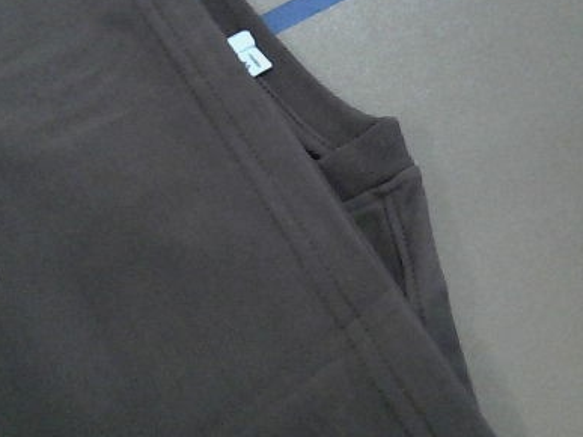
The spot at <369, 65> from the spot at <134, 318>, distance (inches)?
4.7 inches.
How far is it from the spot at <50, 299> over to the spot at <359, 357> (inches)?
4.1 inches.
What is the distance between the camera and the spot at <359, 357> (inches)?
8.5 inches.
